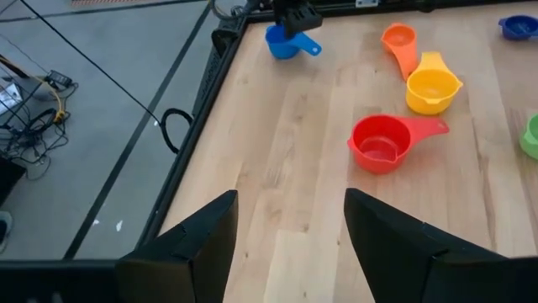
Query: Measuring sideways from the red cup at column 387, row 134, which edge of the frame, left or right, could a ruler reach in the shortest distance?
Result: Right
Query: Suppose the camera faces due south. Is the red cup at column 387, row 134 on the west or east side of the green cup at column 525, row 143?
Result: East
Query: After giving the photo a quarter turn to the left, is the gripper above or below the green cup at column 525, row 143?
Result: Below
